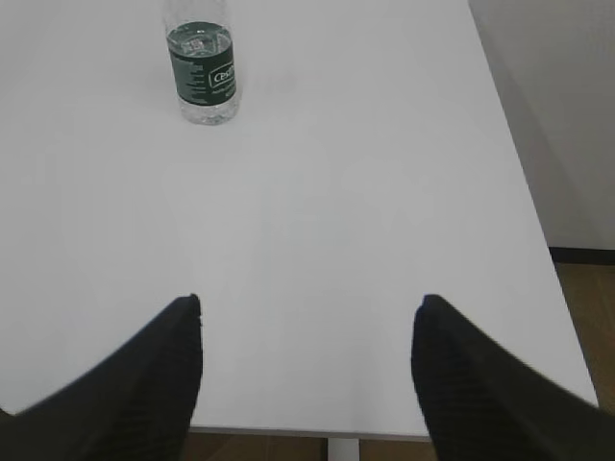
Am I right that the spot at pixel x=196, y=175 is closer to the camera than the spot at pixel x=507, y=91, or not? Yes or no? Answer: yes
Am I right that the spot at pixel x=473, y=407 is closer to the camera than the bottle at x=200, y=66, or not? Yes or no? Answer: yes
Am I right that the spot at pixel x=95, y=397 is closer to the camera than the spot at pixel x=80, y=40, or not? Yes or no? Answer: yes
